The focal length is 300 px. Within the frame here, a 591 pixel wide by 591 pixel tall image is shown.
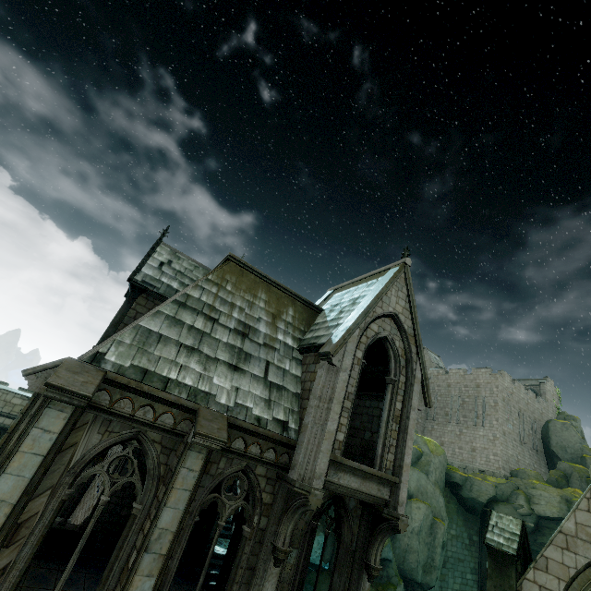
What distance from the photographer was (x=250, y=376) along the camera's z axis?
9.97m

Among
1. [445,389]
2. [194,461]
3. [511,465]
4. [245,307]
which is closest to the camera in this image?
[194,461]

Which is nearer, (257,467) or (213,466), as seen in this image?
(213,466)

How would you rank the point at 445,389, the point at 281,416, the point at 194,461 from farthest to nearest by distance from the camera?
the point at 445,389, the point at 281,416, the point at 194,461

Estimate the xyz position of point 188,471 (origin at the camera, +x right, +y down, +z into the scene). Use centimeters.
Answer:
(-272, 449, 755)

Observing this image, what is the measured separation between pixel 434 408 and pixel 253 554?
39627mm

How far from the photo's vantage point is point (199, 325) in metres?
9.84

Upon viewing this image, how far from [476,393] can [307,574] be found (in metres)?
27.8

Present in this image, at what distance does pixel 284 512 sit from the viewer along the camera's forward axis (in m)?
8.66

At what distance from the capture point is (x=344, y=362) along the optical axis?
10.1 meters

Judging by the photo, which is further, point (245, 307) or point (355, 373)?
point (245, 307)

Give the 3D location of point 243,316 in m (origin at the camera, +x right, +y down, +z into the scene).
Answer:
(-2.00, 0.80, 11.35)

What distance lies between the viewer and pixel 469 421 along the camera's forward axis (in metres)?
36.7

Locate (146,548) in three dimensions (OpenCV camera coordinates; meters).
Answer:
(-3.43, 5.80, 6.79)

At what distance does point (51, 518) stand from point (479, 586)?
126 feet

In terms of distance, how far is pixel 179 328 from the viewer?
9.34 metres

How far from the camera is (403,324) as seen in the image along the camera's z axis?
40.3 feet

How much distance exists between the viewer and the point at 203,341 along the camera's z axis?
378 inches

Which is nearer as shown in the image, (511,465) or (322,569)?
(322,569)

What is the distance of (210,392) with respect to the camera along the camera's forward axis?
344 inches

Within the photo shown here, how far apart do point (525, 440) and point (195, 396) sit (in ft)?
147

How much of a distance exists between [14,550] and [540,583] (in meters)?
15.1

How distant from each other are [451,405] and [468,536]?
47.8ft
